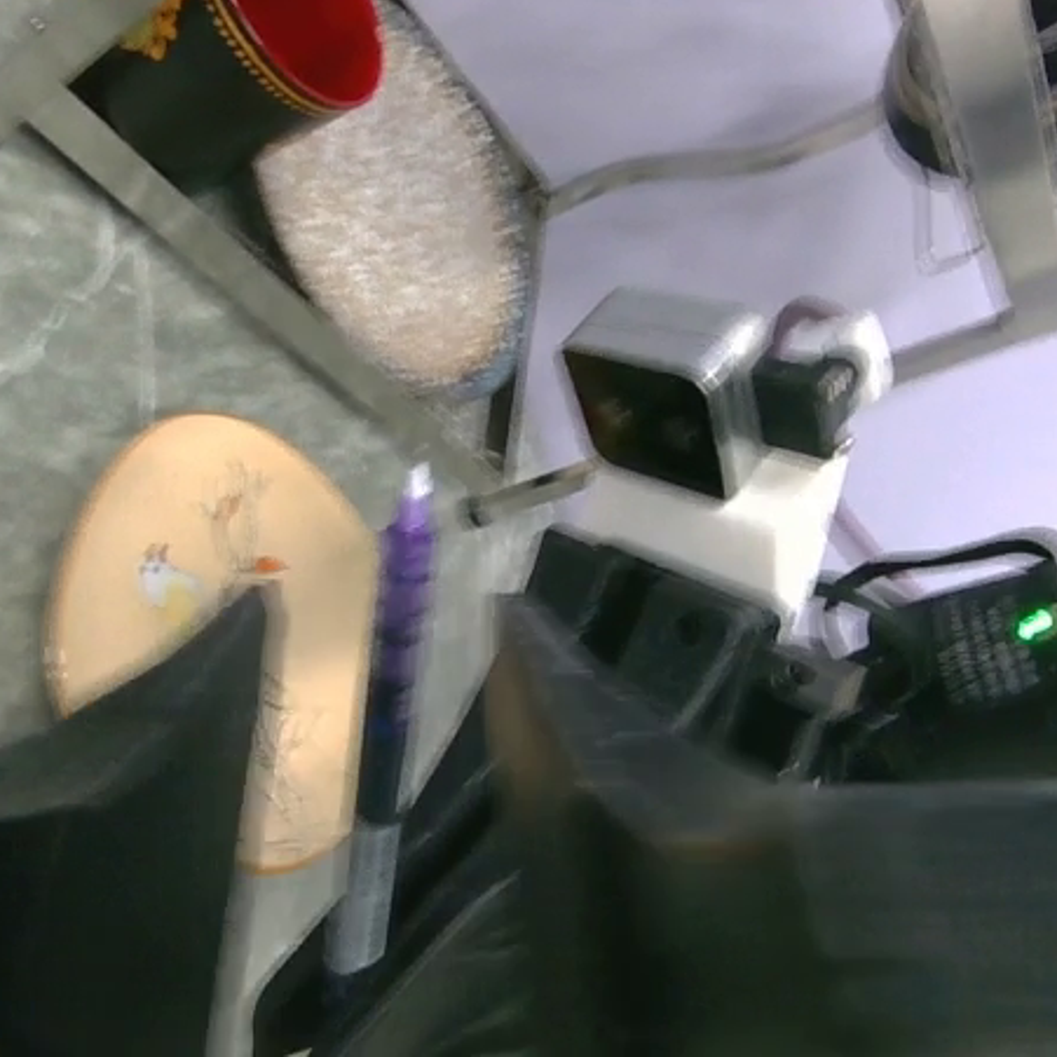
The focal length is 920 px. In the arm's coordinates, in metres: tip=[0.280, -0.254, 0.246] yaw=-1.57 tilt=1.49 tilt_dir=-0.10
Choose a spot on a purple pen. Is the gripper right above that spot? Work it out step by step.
Purple pen: at (359, 917)
Going straight down, the gripper lands at: (384, 609)
Error right in the picture ≈ 0.031 m (measured parallel to the ground, though from here the point appears left of the landing spot)
Error up in the picture ≈ -0.041 m
Picture right, in the arm's axes = (cos(yaw), sin(yaw)) = (cos(-1.57), sin(-1.57)) = (0.001, -1.000)
Picture up, in the arm's axes = (-sin(yaw), cos(yaw)) = (1.000, 0.001)
Move = error right × picture right + error up × picture up = 0.031 × (0.001, -1.000) + (-0.041) × (1.000, 0.001) = (-0.041, -0.031) m
New position = tip + move = (0.280, -0.254) + (-0.041, -0.031) = (0.239, -0.285) m
Length of the move = √((-0.041)² + (-0.031)²) = 0.051 m
Lined up (within 0.02 m)? 0.051 ≥ 0.02, so no
